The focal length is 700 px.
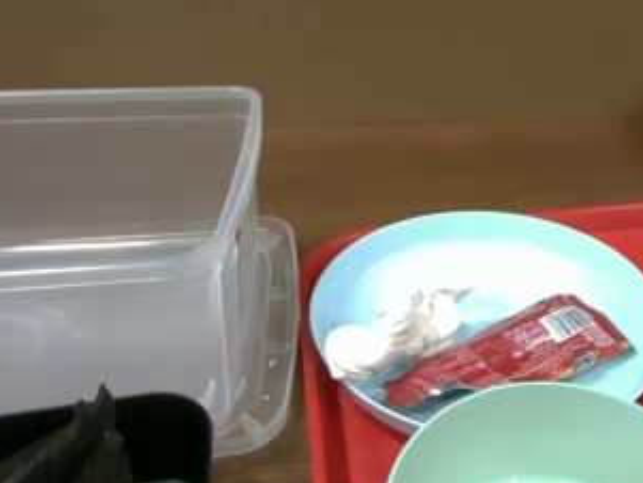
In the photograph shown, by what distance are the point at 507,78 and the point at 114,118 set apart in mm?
333

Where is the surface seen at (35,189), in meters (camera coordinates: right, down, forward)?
(-0.165, -0.032, 0.448)

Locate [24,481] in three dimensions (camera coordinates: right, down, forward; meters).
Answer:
(-0.031, 0.026, 0.083)

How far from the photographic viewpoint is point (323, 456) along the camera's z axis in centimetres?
29.6

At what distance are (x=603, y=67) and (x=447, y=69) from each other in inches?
5.55

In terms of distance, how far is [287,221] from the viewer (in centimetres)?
48.6

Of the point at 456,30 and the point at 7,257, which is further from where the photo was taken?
the point at 456,30

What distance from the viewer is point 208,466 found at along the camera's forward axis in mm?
263

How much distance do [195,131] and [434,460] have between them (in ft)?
0.804

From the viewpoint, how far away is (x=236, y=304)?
0.314 m

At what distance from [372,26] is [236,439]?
37.6cm

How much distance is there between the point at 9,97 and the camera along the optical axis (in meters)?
0.416

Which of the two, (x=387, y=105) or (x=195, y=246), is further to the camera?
(x=387, y=105)

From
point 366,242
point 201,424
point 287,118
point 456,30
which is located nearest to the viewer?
point 201,424

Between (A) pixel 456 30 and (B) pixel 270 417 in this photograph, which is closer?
(B) pixel 270 417

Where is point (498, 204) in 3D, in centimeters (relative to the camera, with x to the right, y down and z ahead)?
(12.8, -2.7, 48.7)

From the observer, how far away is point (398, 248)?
1.378 ft

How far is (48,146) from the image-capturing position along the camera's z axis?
0.430 m

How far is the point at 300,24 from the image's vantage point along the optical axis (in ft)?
1.882

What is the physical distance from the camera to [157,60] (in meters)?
0.596

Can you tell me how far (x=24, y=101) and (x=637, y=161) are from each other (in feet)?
1.420

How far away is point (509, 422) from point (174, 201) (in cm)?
26.2

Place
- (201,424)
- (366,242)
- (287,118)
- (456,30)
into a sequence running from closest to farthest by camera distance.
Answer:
(201,424), (366,242), (456,30), (287,118)
